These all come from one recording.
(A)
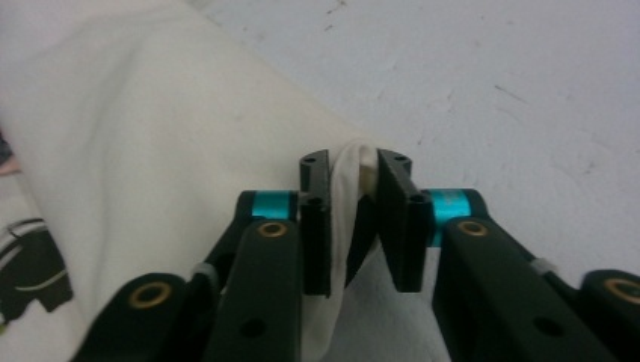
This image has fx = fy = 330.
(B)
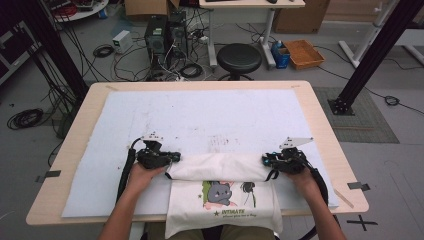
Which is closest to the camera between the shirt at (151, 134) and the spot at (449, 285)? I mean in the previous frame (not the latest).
the spot at (449, 285)
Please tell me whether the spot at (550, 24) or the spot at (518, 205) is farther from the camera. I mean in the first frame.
the spot at (550, 24)
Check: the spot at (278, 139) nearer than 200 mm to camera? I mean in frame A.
yep
